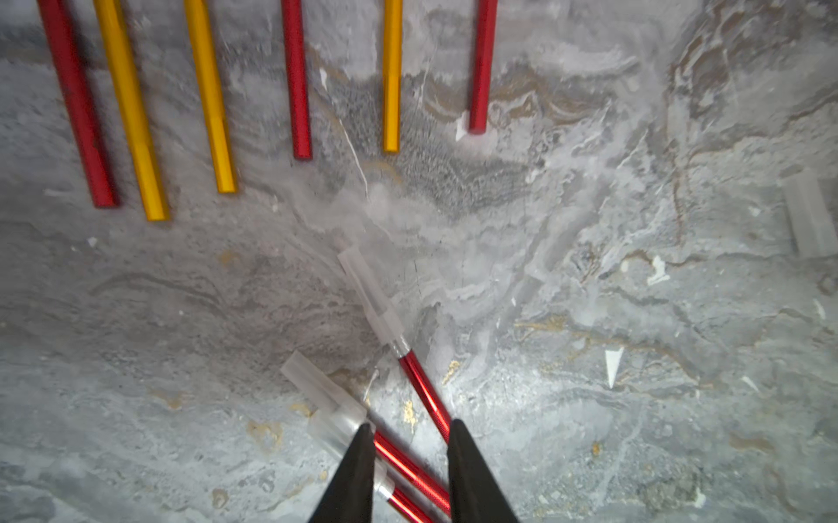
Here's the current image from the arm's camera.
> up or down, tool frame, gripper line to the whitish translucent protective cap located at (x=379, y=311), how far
1.2 cm up
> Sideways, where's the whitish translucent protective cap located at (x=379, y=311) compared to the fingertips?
1.4 cm to the left
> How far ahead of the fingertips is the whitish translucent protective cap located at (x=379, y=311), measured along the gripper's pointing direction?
4.7 cm
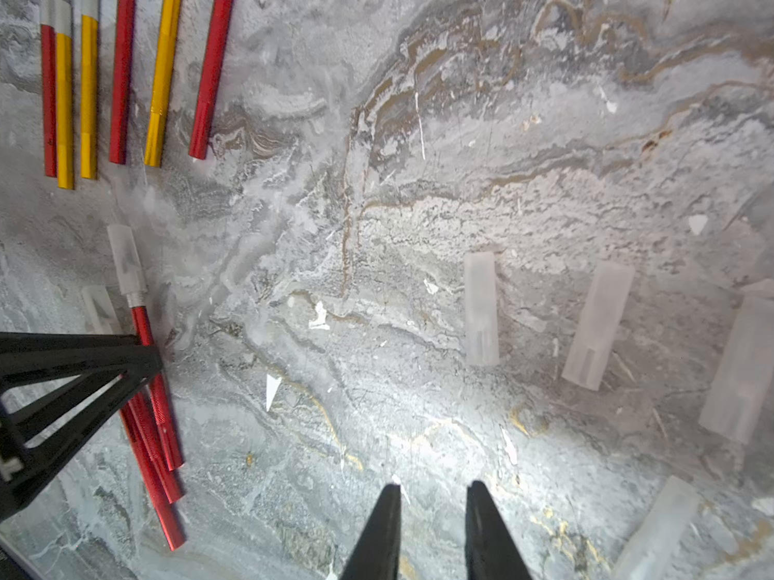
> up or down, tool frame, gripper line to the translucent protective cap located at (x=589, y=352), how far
2.0 cm up
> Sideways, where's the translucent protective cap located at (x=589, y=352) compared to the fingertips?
5.3 cm to the right
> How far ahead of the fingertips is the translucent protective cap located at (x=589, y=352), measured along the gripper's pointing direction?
4.0 cm
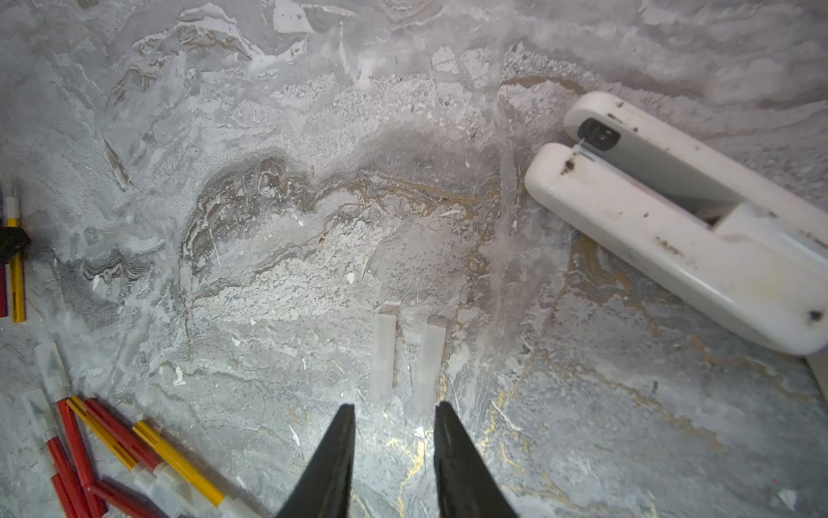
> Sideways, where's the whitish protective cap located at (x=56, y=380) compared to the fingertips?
30.1 cm to the left
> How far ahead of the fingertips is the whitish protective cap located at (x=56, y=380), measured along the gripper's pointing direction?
11.5 cm
